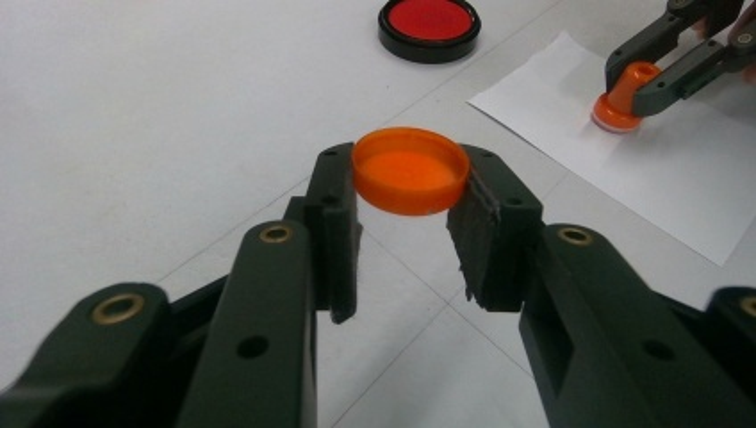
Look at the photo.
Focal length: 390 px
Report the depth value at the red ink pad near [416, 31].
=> 25.1 cm
